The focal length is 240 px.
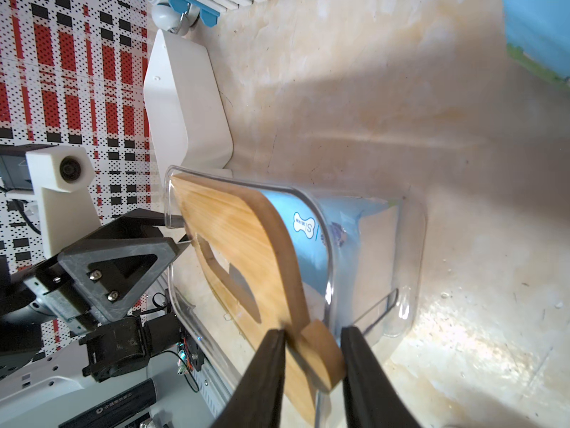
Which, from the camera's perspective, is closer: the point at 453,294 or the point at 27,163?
the point at 453,294

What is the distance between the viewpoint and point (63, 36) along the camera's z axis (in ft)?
1.819

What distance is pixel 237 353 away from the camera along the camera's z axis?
0.378m

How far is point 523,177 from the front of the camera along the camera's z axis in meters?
0.116

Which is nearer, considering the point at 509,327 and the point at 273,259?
the point at 273,259

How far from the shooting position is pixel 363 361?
0.074 m

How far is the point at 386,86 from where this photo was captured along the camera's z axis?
17.0 cm

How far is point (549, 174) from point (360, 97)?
129 mm

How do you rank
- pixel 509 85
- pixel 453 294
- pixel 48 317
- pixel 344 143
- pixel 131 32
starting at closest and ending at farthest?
pixel 509 85 → pixel 453 294 → pixel 344 143 → pixel 48 317 → pixel 131 32

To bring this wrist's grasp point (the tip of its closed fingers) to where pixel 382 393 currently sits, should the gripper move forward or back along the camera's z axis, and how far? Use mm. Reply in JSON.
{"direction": "back", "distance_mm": 34}

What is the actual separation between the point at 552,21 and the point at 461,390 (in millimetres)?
189

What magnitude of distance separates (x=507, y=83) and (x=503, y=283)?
4.15 inches

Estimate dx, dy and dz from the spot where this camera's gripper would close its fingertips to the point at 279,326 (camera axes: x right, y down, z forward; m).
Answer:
(-0.013, -0.008, 0.001)

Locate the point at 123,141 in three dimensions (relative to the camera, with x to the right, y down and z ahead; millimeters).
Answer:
(-417, -176, 671)

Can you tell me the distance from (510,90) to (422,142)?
5.0 cm

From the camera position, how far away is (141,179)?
2.361 feet

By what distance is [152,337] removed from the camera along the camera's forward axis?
48.4 cm

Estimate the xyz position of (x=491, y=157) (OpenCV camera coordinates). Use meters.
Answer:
(0.120, -0.031, 0.127)

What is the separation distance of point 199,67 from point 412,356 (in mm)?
397

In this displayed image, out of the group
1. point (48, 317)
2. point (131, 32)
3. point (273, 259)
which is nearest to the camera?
point (273, 259)

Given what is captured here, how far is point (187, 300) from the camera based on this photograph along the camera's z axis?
52.5 cm

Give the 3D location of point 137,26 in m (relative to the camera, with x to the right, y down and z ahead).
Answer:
(-0.358, -0.428, 0.622)

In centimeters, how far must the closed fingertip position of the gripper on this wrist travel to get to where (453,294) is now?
11.3

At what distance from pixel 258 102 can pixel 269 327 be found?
250 mm

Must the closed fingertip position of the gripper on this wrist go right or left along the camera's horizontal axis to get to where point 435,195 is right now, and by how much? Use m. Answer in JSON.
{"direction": "right", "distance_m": 0.090}

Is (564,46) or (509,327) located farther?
(509,327)

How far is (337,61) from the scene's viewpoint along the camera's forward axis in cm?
20.0
